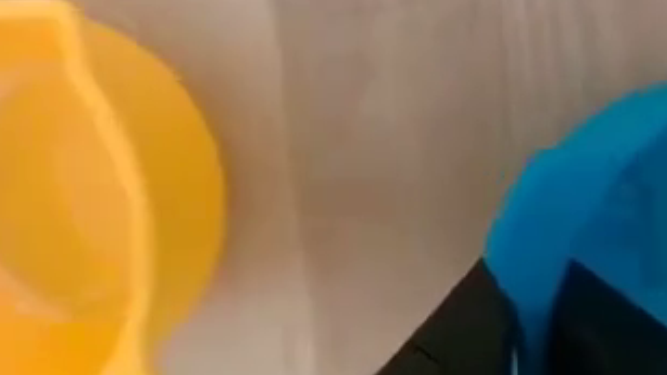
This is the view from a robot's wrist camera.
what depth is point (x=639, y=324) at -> 73 mm
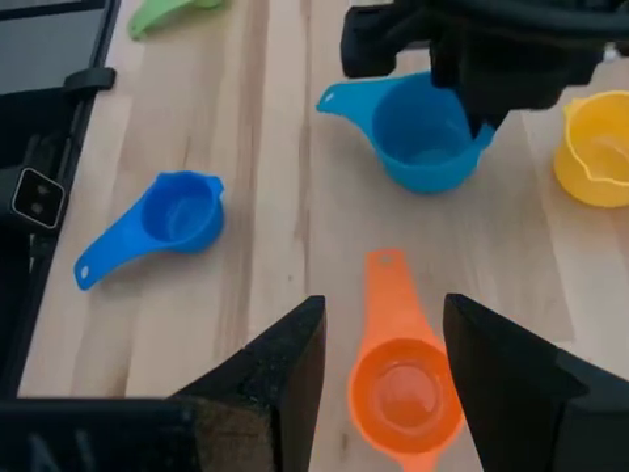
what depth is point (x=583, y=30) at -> 161 mm
